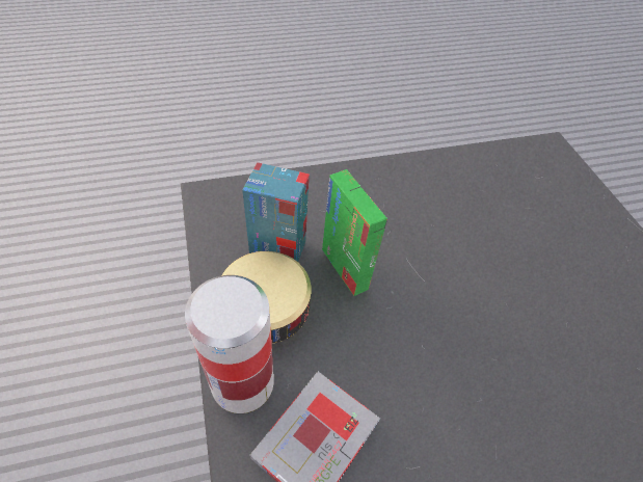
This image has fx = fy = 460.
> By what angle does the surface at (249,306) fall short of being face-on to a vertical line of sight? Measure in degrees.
0
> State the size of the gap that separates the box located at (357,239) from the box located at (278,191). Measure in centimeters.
1.9
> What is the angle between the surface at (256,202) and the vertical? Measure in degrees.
0
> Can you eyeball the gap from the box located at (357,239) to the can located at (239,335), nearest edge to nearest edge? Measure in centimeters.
10.9
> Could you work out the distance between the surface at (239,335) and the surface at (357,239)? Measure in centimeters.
15.7
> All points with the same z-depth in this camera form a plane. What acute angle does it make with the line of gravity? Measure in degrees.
52
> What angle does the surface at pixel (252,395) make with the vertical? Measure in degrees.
0
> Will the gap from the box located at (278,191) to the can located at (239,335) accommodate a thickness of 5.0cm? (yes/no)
yes
